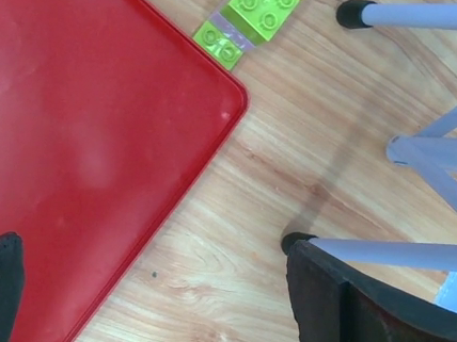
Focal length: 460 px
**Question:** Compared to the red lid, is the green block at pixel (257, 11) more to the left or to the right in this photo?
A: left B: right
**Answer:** B

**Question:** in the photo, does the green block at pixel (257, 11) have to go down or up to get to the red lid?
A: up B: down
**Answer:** B

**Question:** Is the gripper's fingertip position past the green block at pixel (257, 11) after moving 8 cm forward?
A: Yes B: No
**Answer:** B

